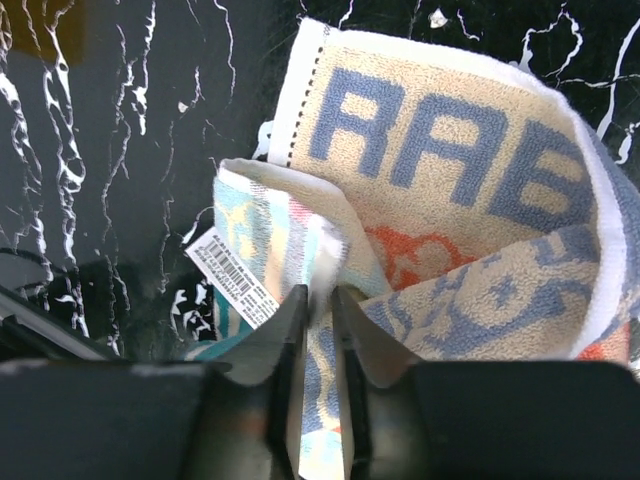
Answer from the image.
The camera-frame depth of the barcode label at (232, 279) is 9 in.
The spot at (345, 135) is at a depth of 7 in.
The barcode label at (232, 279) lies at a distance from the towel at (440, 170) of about 5 in.
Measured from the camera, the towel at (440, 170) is 6 in away.
